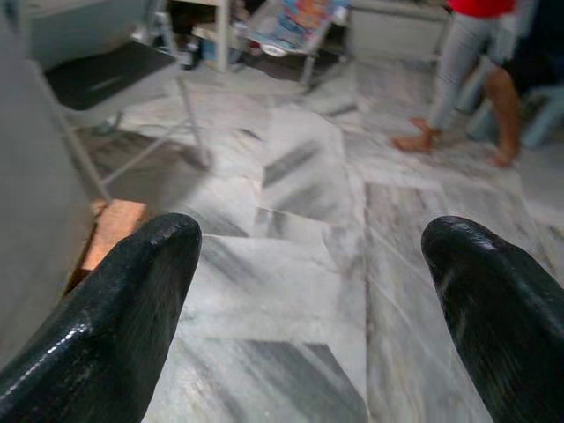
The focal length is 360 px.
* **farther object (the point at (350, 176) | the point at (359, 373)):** The point at (350, 176).
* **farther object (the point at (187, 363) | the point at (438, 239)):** The point at (187, 363).
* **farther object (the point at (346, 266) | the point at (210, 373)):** The point at (346, 266).
